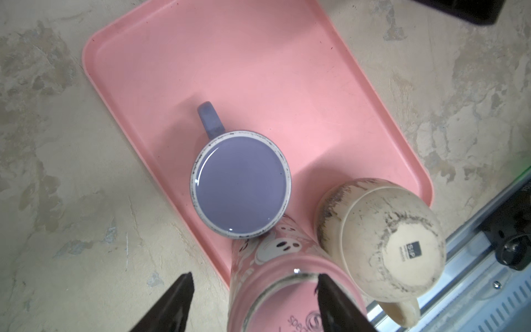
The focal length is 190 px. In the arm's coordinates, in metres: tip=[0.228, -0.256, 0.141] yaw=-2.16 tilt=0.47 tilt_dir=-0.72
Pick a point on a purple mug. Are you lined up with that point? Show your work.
Purple mug: at (240, 181)
Spot straight below the gripper: (249, 235)
Gap right in the image ≈ -0.006 m
Gap up in the image ≈ 0.036 m
Image right, in the arm's axes = (cos(yaw), sin(yaw)) = (cos(-2.16), sin(-2.16)) = (-0.556, -0.831)
Image up, in the arm's axes = (-sin(yaw), cos(yaw)) = (0.831, -0.556)
Move = gap right × image right + gap up × image up = -0.006 × (-0.556, -0.831) + 0.036 × (0.831, -0.556) = (0.033, -0.015) m
Goal = tip + move = (0.228, -0.256) + (0.033, -0.015) = (0.261, -0.271) m
Distance to move = √(0.033² + (-0.015)²) = 0.036 m
Lined up (within 0.02 m)? 0.036 ≥ 0.02, so no
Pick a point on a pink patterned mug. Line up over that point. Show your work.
Pink patterned mug: at (279, 262)
Spot straight below the gripper: (249, 235)
Gap right in the image ≈ 0.016 m
Gap up in the image ≈ -0.005 m
Image right, in the arm's axes = (cos(yaw), sin(yaw)) = (cos(-2.16), sin(-2.16)) = (-0.556, -0.831)
Image up, in the arm's axes = (-sin(yaw), cos(yaw)) = (0.831, -0.556)
Move = gap right × image right + gap up × image up = 0.016 × (-0.556, -0.831) + (-0.005) × (0.831, -0.556) = (-0.013, -0.011) m
Goal = tip + move = (0.228, -0.256) + (-0.013, -0.011) = (0.215, -0.267) m
Distance to move = √((-0.013)² + (-0.011)²) = 0.017 m
Already lined up (within 0.02 m)? 0.017 < 0.02, so yes
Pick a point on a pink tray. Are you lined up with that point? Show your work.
Pink tray: at (259, 57)
Spot straight below the gripper: (249, 235)
Gap right in the image ≈ 0.018 m
Gap up in the image ≈ 0.169 m
Image right, in the arm's axes = (cos(yaw), sin(yaw)) = (cos(-2.16), sin(-2.16)) = (-0.556, -0.831)
Image up, in the arm's axes = (-sin(yaw), cos(yaw)) = (0.831, -0.556)
Move = gap right × image right + gap up × image up = 0.018 × (-0.556, -0.831) + 0.169 × (0.831, -0.556) = (0.130, -0.109) m
Goal = tip + move = (0.228, -0.256) + (0.130, -0.109) = (0.358, -0.365) m
Distance to move = √(0.130² + (-0.109)²) = 0.170 m
Lined up (within 0.02 m)? 0.170 ≥ 0.02, so no
